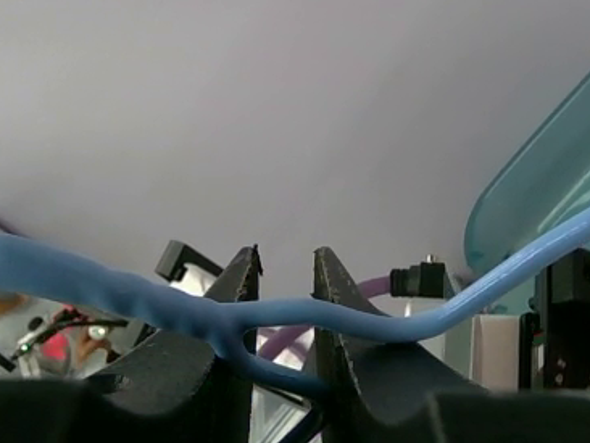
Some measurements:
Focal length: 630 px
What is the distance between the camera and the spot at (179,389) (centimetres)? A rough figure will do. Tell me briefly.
Around 7 centimetres.
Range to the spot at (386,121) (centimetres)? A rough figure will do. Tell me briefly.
It's about 82 centimetres away.
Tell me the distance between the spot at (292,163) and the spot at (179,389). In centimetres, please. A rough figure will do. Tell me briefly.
They're about 77 centimetres apart.
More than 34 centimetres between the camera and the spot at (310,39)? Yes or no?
Yes.
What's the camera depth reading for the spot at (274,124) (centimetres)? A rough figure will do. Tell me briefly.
81 centimetres.
